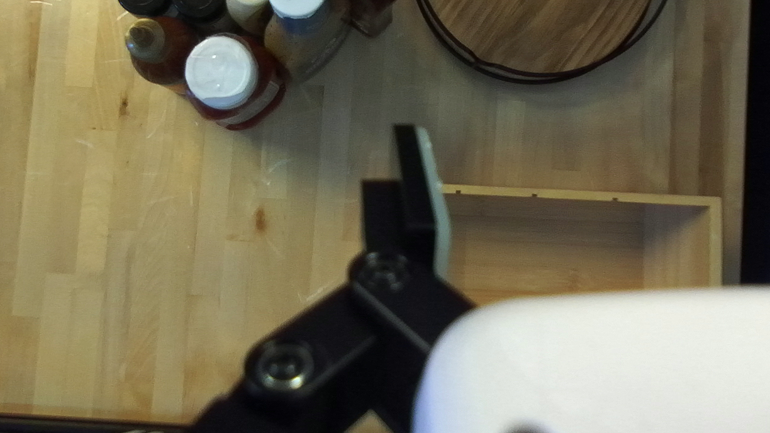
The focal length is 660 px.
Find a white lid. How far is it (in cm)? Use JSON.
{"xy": [220, 66], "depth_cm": 49.4}
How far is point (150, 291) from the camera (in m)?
0.634
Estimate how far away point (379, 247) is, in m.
0.129
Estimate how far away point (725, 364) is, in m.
0.078
